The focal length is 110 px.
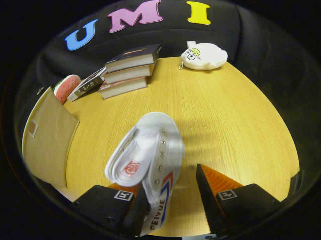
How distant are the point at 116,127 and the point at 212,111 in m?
0.233

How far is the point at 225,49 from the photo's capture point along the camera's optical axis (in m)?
0.534

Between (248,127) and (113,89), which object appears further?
(113,89)

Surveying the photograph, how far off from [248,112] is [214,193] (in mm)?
242

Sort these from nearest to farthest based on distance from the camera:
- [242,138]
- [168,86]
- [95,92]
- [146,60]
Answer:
[242,138]
[146,60]
[168,86]
[95,92]

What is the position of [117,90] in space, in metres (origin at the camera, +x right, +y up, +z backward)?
(-0.146, 0.109, -0.334)

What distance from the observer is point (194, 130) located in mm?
207

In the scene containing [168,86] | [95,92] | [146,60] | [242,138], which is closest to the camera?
[242,138]

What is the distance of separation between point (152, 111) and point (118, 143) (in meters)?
0.118

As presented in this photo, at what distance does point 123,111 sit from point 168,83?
170 mm

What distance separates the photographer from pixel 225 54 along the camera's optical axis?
0.296 metres

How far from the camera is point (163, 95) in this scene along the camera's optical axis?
0.966ft

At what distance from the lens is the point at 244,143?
16.1cm

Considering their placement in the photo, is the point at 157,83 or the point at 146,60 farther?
the point at 157,83

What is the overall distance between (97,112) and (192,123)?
0.953ft

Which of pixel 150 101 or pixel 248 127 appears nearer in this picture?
pixel 248 127

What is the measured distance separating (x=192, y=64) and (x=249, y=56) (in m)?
0.614

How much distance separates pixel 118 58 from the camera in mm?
288

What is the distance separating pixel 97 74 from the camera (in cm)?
37.9

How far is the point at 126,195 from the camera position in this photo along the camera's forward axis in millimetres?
64

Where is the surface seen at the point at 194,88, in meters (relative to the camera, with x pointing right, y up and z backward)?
(0.095, 0.107, -0.293)

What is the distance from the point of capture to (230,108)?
0.729 ft

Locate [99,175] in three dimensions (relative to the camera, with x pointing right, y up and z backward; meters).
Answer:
(-0.139, -0.133, -0.180)
